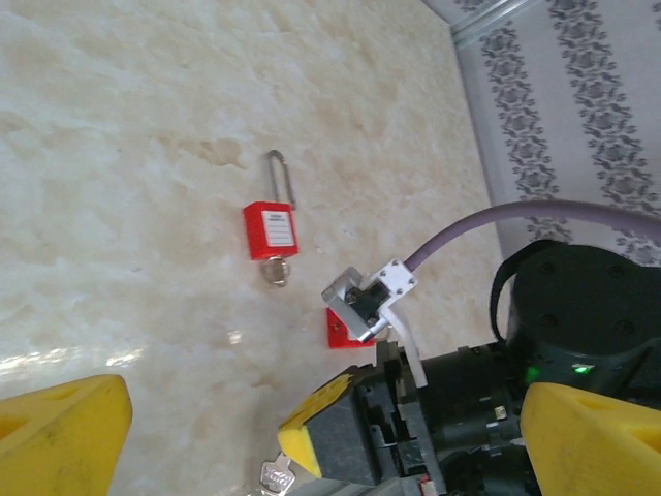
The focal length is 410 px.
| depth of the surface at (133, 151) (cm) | 29 |
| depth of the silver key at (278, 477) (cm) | 31 |
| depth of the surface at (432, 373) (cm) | 24 |
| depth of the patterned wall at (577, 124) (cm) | 73 |
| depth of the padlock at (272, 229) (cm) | 33 |
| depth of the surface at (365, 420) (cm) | 24 |
